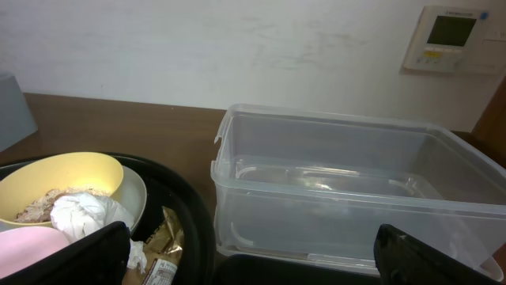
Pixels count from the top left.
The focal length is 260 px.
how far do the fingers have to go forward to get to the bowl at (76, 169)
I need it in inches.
About 8.0 in

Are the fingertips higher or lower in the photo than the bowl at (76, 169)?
Lower

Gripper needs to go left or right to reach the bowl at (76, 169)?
Left

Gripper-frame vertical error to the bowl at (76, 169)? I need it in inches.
Down by 3.7 in

